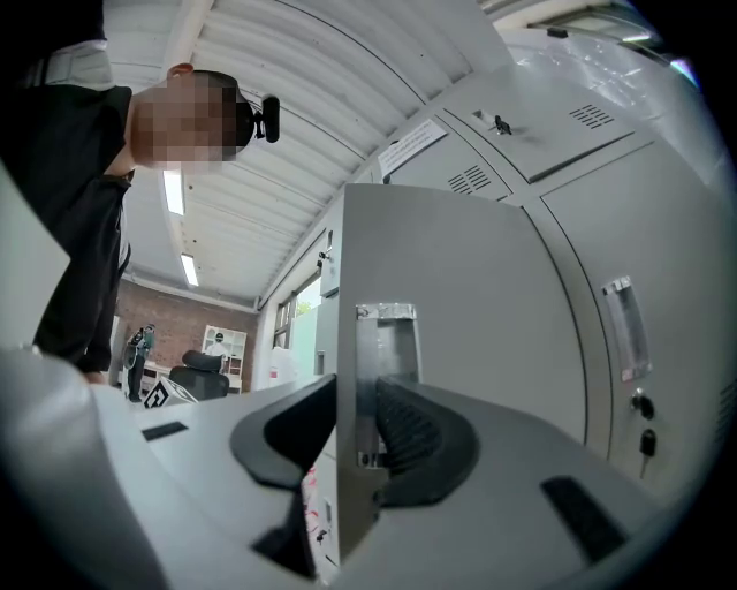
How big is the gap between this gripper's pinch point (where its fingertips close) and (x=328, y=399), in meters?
0.02

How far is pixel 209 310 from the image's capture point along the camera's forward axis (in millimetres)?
3382

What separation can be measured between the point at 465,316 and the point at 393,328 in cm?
5.4

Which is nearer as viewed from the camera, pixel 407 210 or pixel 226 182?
pixel 407 210

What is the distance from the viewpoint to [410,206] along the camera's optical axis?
14.2 centimetres

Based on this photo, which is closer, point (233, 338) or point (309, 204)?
point (309, 204)

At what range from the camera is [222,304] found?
361.1 cm

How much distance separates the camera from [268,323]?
11.783ft

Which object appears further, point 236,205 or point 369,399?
point 236,205

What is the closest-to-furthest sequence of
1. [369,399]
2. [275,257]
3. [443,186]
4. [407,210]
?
[369,399]
[407,210]
[443,186]
[275,257]

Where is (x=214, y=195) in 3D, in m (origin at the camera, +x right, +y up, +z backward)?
(-1.746, 1.145, -1.509)

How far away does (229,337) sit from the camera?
139.90 inches

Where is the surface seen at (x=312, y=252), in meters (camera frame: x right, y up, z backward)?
(-0.679, 0.531, -2.234)

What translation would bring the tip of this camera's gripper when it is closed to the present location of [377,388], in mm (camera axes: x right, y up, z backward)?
(16, -12, -2)

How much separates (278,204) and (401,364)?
89.38 inches

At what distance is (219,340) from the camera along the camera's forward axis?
11.022 ft

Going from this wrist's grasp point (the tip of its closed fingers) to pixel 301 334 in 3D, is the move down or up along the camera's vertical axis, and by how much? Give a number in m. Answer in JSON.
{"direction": "down", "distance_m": 0.594}

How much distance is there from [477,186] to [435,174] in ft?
0.36

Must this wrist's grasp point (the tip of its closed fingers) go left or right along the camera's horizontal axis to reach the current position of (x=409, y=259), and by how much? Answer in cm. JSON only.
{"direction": "right", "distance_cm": 4.3}

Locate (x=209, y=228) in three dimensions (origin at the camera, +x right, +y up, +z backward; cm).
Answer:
(-222.1, 92.2, -192.9)

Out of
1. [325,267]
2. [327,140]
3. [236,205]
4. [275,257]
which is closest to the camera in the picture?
[325,267]

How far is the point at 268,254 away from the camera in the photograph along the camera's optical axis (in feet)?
8.59

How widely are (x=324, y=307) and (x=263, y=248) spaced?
2545 millimetres

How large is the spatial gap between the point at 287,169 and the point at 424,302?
1.99 meters

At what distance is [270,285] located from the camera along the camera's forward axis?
11.293ft

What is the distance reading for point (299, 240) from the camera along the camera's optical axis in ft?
7.74

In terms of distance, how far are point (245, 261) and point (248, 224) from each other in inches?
37.85
